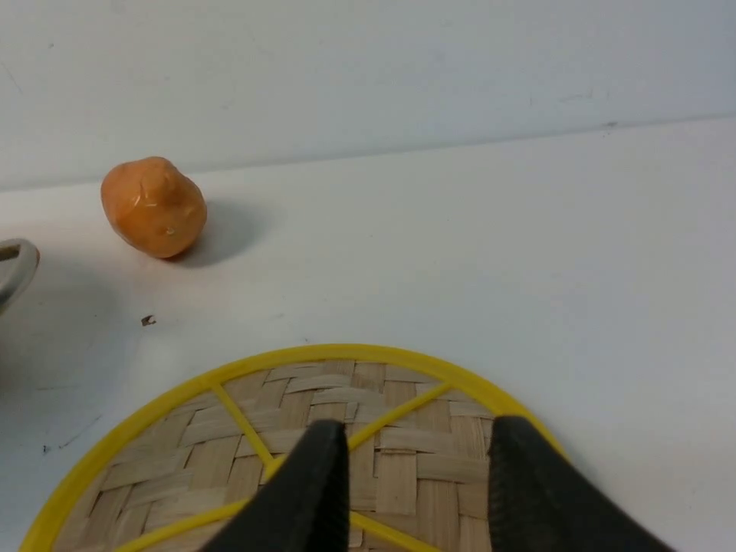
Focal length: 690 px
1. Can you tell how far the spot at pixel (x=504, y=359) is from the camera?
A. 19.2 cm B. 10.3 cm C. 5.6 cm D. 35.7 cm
D.
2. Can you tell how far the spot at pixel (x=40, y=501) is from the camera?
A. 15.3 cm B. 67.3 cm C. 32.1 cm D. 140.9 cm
C.
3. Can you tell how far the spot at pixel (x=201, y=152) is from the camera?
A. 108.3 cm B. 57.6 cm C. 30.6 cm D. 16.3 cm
B.
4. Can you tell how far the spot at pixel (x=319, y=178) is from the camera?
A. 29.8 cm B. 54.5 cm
B.
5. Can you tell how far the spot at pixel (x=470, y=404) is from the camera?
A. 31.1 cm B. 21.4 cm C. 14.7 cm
A.
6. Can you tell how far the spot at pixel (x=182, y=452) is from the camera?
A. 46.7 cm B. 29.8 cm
B.
